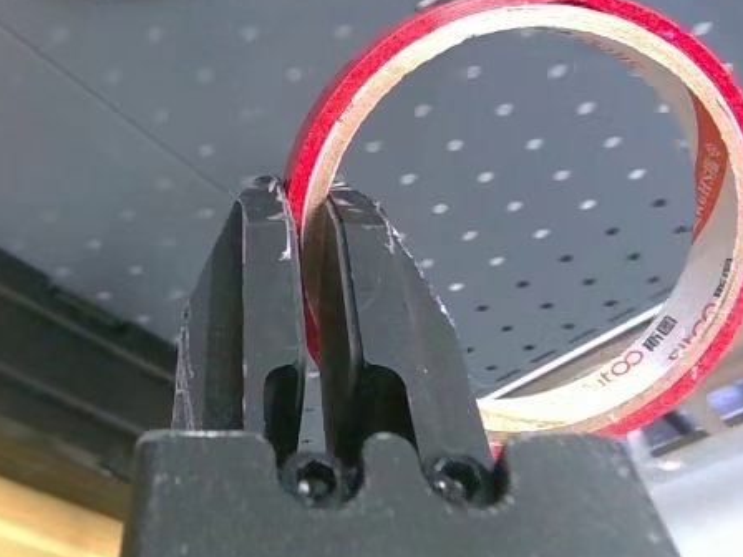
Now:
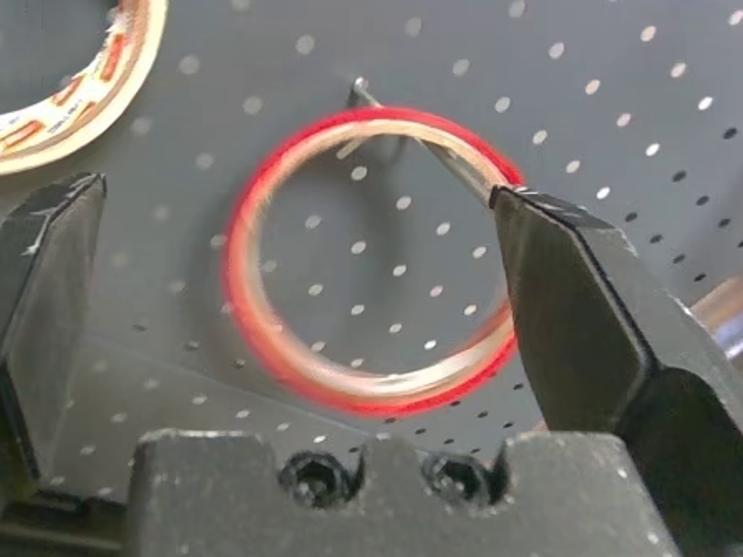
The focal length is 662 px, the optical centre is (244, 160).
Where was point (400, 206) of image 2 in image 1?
[469, 73]
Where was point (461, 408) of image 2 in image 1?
[490, 317]
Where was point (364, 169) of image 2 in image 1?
hidden
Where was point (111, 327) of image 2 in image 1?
[184, 142]
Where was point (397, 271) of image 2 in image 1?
[454, 147]
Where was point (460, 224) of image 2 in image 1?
[523, 110]
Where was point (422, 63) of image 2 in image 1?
out of view
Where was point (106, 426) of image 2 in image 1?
[157, 248]
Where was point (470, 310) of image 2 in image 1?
[516, 208]
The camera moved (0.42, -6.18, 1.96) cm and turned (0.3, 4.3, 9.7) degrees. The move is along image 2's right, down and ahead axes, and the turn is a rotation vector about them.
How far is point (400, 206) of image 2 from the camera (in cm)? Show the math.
In image 1: (469, 73)
Lens distortion: small
Corrected for the turn = (469, 73) rotated by (-0.3, -4.3, -9.7) degrees = (398, 47)
Shift in y = 47 - 206 = -159 px
Pixels from centre = 47 - 160 = -113 px
Depth = (focal length × move down - pixels from centre × move ahead) / shift = (662 × (-6.18) - (-113) × 1.96) / (-159) = (-4091.16 - (-221.48)) / (-159) = -3869.68 / (-159) = 24.3 cm
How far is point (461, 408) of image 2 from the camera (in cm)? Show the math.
In image 1: (490, 317)
Lens distortion: small
Corrected for the turn = (490, 317) rotated by (-0.3, -4.3, -9.7) degrees = (458, 278)
Shift in y = 278 - 408 = -130 px
Pixels from centre = 278 - 160 = 118 px
Depth = (focal length × move down - pixels from centre × move ahead) / shift = (662 × (-6.18) - 118 × 1.96) / (-130) = (-4091.16 - 231.28) / (-130) = -4322.44 / (-130) = 33.2 cm
